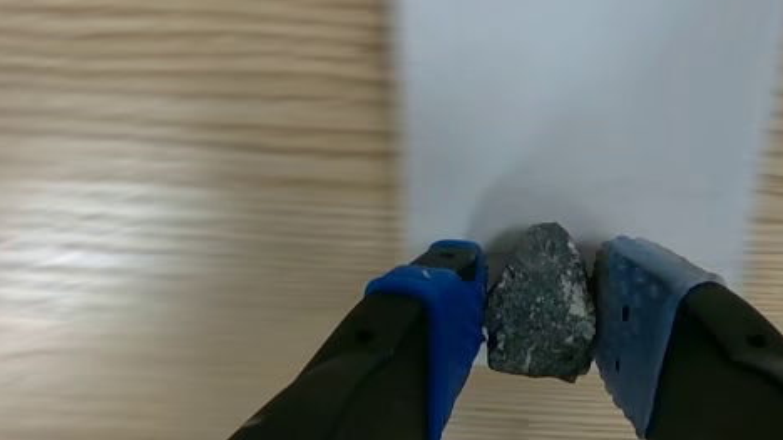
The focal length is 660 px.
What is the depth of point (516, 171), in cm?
11.5
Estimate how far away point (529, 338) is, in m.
0.131
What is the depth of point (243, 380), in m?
0.148
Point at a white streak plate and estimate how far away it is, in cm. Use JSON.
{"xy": [609, 54], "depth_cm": 10.2}
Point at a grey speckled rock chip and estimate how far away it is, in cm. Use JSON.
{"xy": [541, 301], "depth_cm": 12.7}
